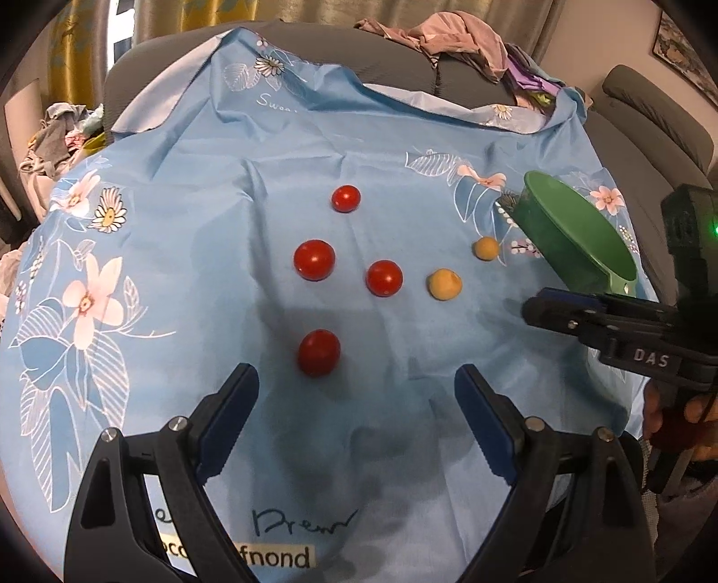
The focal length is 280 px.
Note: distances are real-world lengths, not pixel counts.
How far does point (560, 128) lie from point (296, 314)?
88.3cm

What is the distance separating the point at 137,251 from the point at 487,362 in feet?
1.004

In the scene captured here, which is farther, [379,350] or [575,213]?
[575,213]

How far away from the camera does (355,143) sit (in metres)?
0.351

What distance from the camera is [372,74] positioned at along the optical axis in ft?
1.478

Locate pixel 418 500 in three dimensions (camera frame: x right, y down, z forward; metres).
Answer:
(0.031, 0.111, 0.114)

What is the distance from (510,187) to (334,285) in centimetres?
39.0

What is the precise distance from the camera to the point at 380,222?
26.9 centimetres

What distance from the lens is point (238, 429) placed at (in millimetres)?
83

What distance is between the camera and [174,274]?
0.183 meters

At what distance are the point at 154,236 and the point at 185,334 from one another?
0.111 m

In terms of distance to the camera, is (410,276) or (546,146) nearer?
(410,276)

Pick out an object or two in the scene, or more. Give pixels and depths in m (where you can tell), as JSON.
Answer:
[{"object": "blue floral cloth", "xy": [179, 233], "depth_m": 0.202}, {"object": "printed label", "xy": [251, 556]}, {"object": "grey sofa", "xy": [404, 67], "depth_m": 0.464}]

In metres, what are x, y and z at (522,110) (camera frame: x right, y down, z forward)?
(0.433, -0.488, 0.518)

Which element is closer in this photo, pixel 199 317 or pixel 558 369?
pixel 199 317

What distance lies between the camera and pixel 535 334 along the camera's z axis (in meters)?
0.193

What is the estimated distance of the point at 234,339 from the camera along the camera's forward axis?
0.163 m

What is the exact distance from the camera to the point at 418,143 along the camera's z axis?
0.419m
